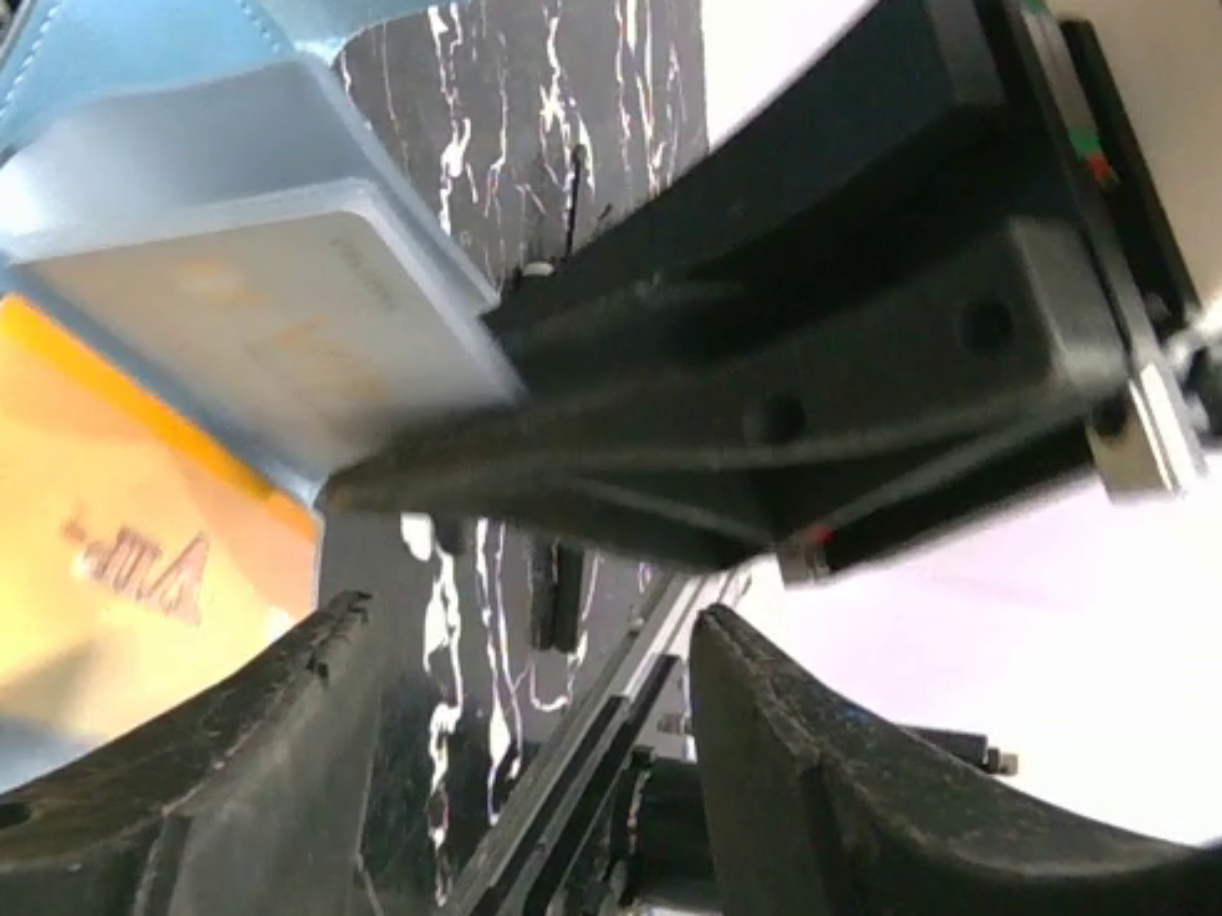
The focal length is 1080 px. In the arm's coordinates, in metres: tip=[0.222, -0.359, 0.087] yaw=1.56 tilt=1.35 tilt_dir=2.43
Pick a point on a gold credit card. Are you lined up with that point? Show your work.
Gold credit card: at (130, 558)
Spot straight below the gripper: (171, 602)
Offset right in the image ≈ -0.009 m
Offset up in the image ≈ 0.008 m
Image right, in the arm's axes = (cos(yaw), sin(yaw)) = (cos(1.56), sin(1.56)) = (0.011, 1.000)
Image up, in the arm's axes = (-sin(yaw), cos(yaw)) = (-1.000, 0.011)
Move = offset right · image right + offset up · image up = -0.009 · (0.011, 1.000) + 0.008 · (-1.000, 0.011) = (-0.008, -0.009) m
New position = tip + move = (0.222, -0.359) + (-0.008, -0.009) = (0.214, -0.368) m
Distance to move = √((-0.008)² + (-0.009)²) = 0.012 m
Lined up (within 0.02 m)? 0.012 < 0.02, so yes
